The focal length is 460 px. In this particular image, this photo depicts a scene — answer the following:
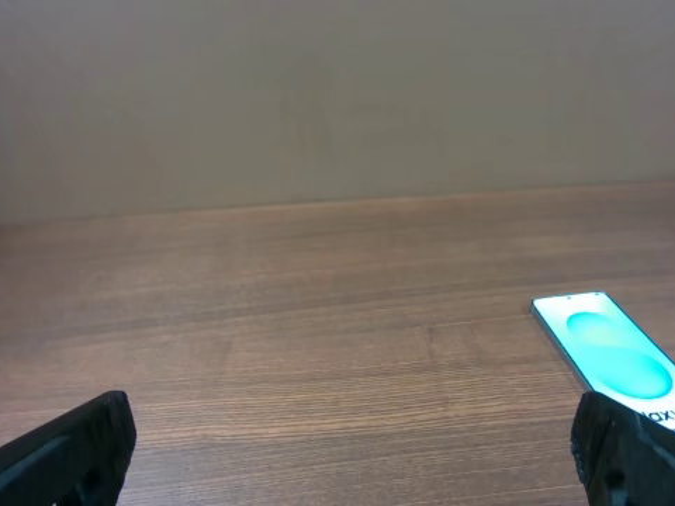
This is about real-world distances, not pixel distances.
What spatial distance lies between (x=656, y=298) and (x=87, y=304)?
0.526 meters

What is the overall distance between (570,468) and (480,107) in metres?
0.440

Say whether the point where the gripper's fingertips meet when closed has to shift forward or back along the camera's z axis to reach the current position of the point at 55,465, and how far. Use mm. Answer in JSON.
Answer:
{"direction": "back", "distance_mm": 22}

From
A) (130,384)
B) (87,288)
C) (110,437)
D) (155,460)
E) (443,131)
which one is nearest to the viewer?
(110,437)

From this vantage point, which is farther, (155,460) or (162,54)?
(162,54)

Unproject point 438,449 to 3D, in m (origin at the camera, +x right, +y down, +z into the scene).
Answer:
(0.063, 0.122, 0.279)

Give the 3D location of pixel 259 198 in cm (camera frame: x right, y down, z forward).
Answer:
(-10.4, -7.3, 62.1)

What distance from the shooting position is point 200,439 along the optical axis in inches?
11.78

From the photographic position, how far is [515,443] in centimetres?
27.7

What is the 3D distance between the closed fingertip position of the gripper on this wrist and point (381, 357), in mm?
264

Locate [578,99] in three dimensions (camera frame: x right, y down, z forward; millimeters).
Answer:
(308, -196, 564)

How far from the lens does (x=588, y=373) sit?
1.020 feet

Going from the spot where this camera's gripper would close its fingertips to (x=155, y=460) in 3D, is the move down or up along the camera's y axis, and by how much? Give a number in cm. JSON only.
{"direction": "down", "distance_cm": 9.6}

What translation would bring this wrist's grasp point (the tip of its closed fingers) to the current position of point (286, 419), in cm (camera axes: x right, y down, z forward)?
(-3.8, 7.8, 21.3)

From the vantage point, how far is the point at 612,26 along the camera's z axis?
1.716 feet

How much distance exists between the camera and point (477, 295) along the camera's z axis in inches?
16.24

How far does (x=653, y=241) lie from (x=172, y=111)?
1.874ft

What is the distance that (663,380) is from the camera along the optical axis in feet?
0.979

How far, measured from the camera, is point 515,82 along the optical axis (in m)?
0.553

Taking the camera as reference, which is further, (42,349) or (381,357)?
(42,349)

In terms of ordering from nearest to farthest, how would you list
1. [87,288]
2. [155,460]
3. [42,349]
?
[155,460], [42,349], [87,288]

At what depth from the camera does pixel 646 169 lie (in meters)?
0.615

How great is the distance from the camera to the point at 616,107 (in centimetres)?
57.0

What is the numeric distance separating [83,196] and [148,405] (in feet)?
1.285

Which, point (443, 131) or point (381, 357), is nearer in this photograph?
point (381, 357)

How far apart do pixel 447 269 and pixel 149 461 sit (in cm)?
30.6

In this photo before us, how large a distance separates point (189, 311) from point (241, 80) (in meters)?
0.285
